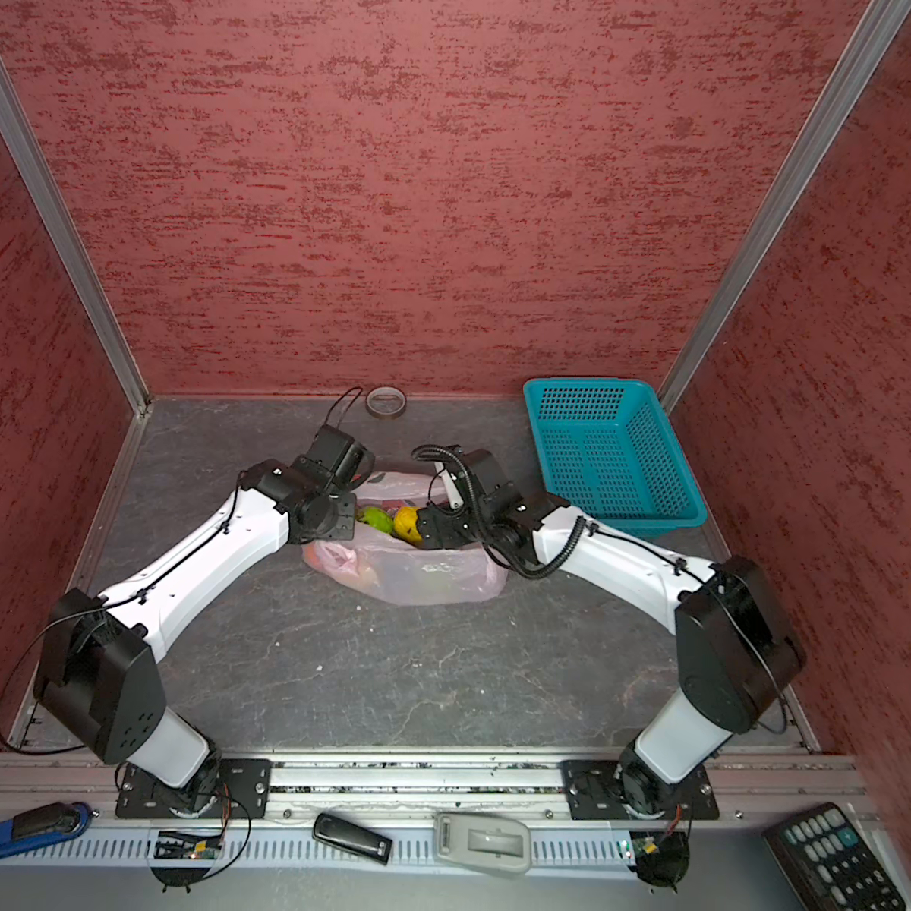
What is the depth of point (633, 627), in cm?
91.4
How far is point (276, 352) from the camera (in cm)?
117.6
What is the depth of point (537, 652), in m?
0.883
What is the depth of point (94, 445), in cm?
109.3
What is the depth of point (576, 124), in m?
0.832
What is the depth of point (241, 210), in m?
0.933
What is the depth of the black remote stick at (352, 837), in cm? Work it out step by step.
Opposite edges: (312, 821), (391, 853)
Actual size ≈ 11.0 cm
Size in pixels = √((391 − 312)² + (853 − 821)²) = 85 px
Focal length ≈ 550 px
Distance = focal length × actual size / size in pixels = 550 × 11.0 / 85 = 71.2 cm
